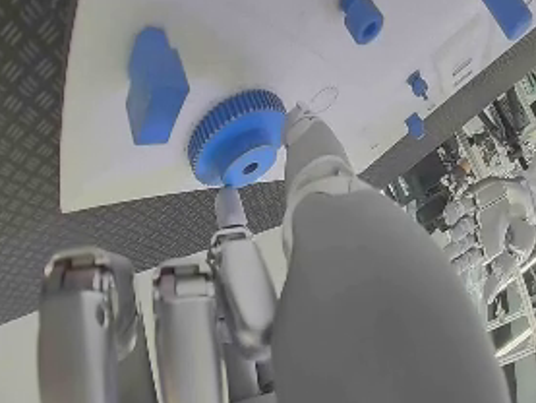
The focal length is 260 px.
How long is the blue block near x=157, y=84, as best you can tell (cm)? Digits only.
3.1
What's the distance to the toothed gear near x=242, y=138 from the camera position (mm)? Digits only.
121
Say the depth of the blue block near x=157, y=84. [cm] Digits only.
5.9
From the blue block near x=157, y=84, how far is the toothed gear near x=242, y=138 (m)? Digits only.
0.063
